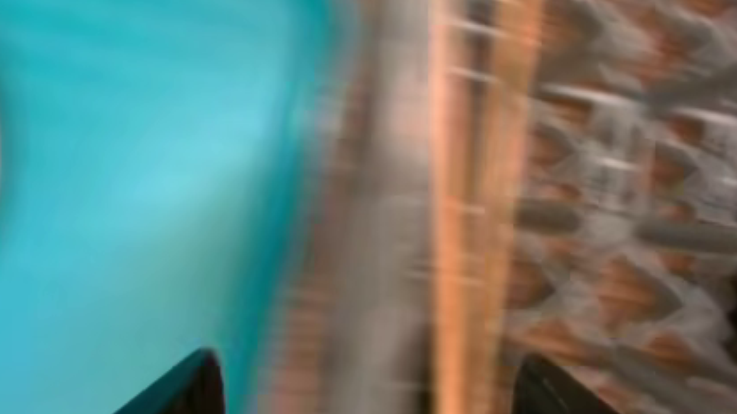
**Left or right of the gripper: the wooden chopstick located at 451,212?**
Right.

**how far forward must the claw go to be level with the wooden chopstick located at 451,212
I need it in cm.**
13.3 cm.

